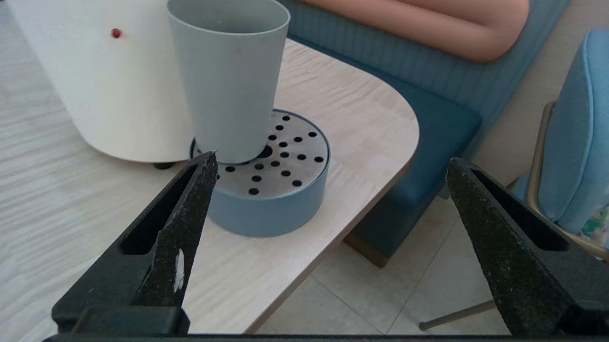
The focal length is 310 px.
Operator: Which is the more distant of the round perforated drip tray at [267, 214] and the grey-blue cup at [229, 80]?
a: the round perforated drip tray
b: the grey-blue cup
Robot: a
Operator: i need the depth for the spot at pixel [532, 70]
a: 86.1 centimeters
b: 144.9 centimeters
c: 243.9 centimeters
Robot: a
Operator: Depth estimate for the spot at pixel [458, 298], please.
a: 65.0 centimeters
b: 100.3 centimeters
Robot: b
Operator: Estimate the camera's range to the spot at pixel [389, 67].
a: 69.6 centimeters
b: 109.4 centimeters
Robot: b
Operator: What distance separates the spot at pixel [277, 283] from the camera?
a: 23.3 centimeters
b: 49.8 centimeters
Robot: a
